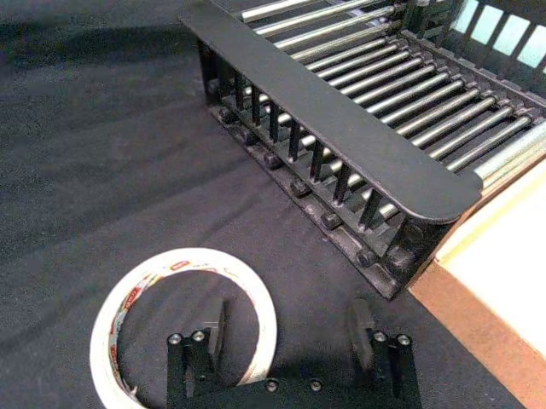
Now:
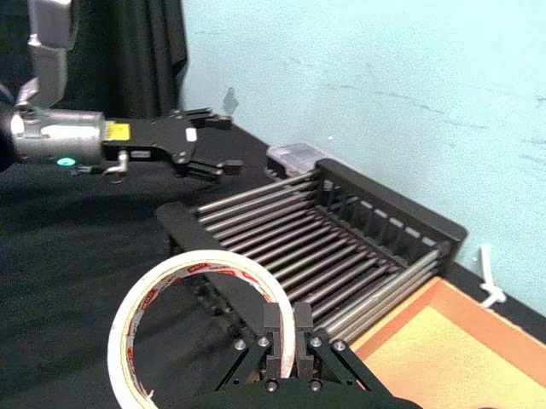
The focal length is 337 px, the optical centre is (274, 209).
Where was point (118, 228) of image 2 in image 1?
[134, 68]
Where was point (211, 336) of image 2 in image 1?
[268, 196]
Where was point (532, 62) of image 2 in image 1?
out of view
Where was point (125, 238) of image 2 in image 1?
[145, 78]
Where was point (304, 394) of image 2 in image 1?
on the gripper
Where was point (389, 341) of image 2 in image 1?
[523, 205]
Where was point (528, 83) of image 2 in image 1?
out of view
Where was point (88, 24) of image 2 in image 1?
out of view
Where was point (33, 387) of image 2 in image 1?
[43, 252]
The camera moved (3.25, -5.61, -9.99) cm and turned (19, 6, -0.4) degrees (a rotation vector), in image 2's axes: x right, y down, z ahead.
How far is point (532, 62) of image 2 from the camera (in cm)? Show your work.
Same point in image 1: out of view, so can't triangulate
Depth by eye ~ 34.2 cm
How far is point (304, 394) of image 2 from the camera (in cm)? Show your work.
Same point in image 1: it moves with the camera, so can't triangulate
Depth by eye ~ 11.4 cm
